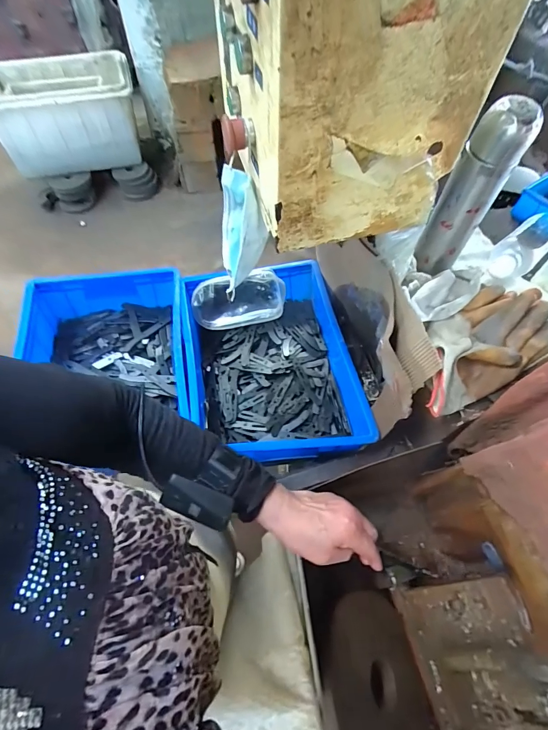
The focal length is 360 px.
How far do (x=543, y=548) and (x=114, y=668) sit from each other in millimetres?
385

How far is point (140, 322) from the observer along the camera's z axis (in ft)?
2.671

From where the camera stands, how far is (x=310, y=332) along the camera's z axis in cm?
79.3

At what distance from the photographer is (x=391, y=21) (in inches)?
10.60

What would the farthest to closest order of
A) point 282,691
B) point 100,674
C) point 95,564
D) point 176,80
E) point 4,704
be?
point 176,80, point 282,691, point 95,564, point 100,674, point 4,704

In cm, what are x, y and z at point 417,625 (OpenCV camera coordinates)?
(19.7, 35.8, 50.1)

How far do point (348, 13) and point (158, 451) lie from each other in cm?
38.9

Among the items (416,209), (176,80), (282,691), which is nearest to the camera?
(416,209)

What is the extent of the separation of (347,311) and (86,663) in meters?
0.631

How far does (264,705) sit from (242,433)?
0.381 meters

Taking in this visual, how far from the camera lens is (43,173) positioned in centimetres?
189.1

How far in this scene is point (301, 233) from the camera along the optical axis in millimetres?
416

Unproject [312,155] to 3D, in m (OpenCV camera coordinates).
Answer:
(0.036, -0.195, 0.338)

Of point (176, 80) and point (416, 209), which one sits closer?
point (416, 209)

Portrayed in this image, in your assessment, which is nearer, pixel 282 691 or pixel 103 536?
pixel 103 536

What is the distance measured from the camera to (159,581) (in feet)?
0.782

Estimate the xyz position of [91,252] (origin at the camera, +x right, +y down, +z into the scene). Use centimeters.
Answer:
(-90.2, -55.7, 180.5)

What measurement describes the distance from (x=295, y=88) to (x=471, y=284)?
0.361 metres

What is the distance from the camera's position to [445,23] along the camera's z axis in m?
0.277

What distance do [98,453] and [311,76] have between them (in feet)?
1.248

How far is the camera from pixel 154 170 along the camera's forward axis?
1.955 metres

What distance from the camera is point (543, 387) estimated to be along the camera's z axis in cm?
40.8

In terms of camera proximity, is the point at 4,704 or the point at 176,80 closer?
the point at 4,704
